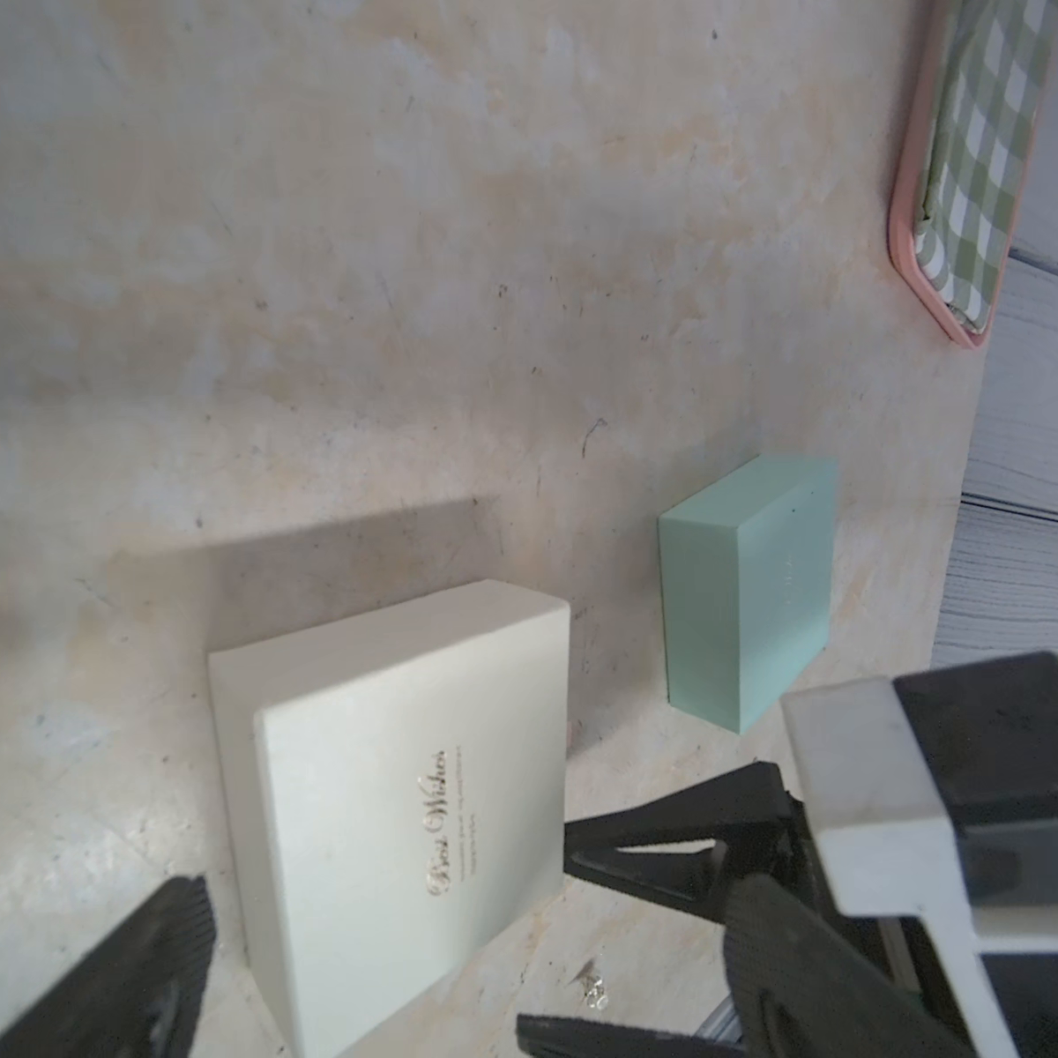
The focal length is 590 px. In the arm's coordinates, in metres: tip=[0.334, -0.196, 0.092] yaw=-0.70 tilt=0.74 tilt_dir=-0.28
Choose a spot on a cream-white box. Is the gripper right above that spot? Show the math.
Cream-white box: at (392, 718)
Going straight down, the gripper lands at: (324, 779)
Offset right in the picture ~ 0.018 m
Offset up in the picture ~ 0.008 m
Picture right, in the arm's axes = (cos(yaw), sin(yaw)) = (cos(-0.70), sin(-0.70)) = (0.765, -0.644)
Picture up, in the arm's axes = (-sin(yaw), cos(yaw)) = (0.644, 0.765)
Move = offset right * picture right + offset up * picture up = 0.018 * (0.765, -0.644) + 0.008 * (0.644, 0.765) = (0.019, -0.005) m
Goal = tip + move = (0.334, -0.196) + (0.019, -0.005) = (0.353, -0.201) m
Length of the move = sqrt(0.019**2 + (-0.005)**2) = 0.01965 m
Lined up (within 0.02 m)? 0.01965 < 0.02, so yes
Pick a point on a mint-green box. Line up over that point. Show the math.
Mint-green box: at (745, 538)
Going straight down, the gripper lands at: (324, 779)
Offset right in the picture ~ 0.184 m
Offset up in the picture ~ 0.031 m
Picture right, in the arm's axes = (cos(yaw), sin(yaw)) = (cos(-0.70), sin(-0.70)) = (0.765, -0.644)
Picture up, in the arm's axes = (-sin(yaw), cos(yaw)) = (0.644, 0.765)
Move = offset right * picture right + offset up * picture up = 0.184 * (0.765, -0.644) + 0.031 * (0.644, 0.765) = (0.161, -0.095) m
Goal = tip + move = (0.334, -0.196) + (0.161, -0.095) = (0.495, -0.291) m
Length of the move = sqrt(0.161**2 + (-0.095)**2) = 0.187 m
Already lined up (within 0.02 m)? 0.187 >= 0.02, so no
